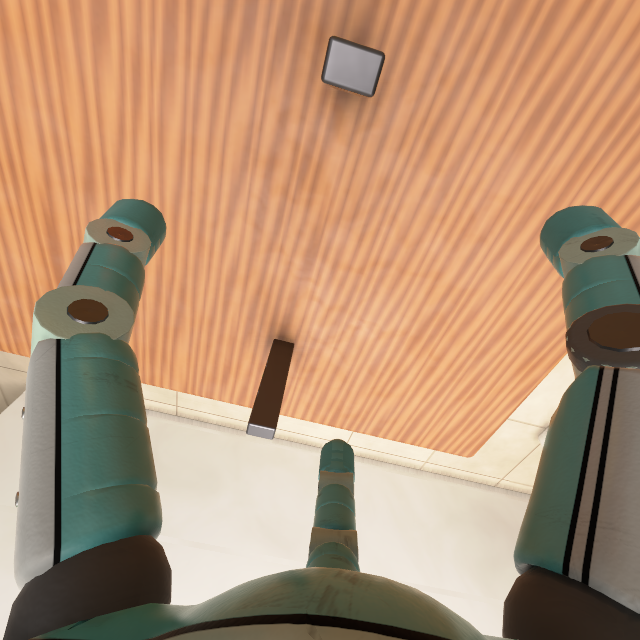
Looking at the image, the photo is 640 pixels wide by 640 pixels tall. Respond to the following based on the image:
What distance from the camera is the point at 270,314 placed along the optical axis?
13.71 inches

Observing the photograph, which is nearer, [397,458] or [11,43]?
[11,43]

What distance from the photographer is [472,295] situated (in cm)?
31.9

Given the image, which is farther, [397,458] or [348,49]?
[397,458]

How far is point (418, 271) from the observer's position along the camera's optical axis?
0.309m

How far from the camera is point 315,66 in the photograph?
9.00 inches

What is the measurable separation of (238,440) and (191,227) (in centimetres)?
158.4

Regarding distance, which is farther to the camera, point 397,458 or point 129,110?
point 397,458

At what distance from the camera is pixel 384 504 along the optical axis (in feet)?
5.296

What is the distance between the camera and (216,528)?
4.430ft

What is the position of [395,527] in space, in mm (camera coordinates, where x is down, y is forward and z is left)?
(968, 1539, -352)

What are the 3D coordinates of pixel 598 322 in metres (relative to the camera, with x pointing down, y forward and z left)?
(0.001, 0.066, -0.056)

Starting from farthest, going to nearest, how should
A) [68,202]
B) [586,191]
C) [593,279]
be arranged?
[68,202], [586,191], [593,279]

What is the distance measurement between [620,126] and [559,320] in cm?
16.8

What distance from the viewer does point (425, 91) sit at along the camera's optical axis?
0.232 m

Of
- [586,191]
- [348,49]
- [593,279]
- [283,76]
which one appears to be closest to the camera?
[593,279]

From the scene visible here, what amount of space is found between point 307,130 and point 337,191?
0.164 ft

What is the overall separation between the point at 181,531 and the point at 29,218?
4.595 feet

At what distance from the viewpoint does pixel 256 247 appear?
0.307 m

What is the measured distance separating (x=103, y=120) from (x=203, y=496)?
1.534 metres

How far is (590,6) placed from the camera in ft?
0.665

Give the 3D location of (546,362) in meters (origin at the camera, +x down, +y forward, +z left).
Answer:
(0.046, 0.358, -0.246)

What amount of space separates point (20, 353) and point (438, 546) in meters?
1.755
